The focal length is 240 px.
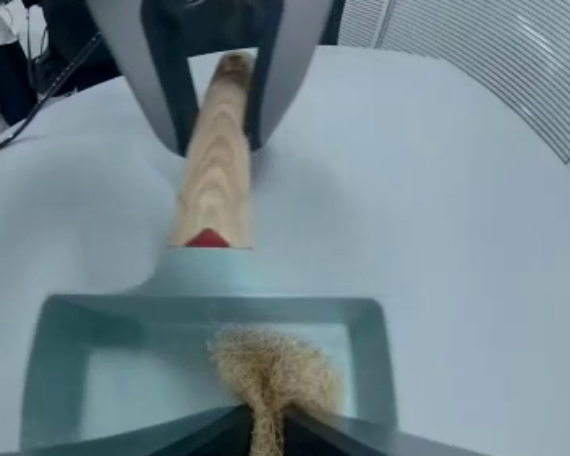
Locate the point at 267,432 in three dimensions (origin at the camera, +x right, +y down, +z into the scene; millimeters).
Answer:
(-7, 87, 81)

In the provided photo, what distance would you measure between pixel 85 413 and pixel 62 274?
0.094 m

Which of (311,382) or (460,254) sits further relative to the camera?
(460,254)

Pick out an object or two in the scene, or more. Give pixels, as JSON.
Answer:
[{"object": "tan wire scrubber", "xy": [271, 369]}]

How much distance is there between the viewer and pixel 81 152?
18.7cm

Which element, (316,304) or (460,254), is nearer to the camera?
(316,304)

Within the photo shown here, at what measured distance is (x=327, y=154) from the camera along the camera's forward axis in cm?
20.7

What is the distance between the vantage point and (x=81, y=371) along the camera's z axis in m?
0.085

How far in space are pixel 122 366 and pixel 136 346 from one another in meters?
0.013

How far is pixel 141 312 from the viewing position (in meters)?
0.100

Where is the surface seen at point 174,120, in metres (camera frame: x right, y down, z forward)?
(-0.054, -0.056, 0.117)

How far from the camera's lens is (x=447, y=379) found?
0.111 metres

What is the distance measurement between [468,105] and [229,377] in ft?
1.661

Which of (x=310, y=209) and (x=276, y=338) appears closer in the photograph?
(x=276, y=338)

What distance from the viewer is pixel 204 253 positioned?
101mm

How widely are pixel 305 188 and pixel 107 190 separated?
0.150m

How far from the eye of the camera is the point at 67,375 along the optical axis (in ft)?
0.250

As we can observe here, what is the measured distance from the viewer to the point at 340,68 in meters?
0.332
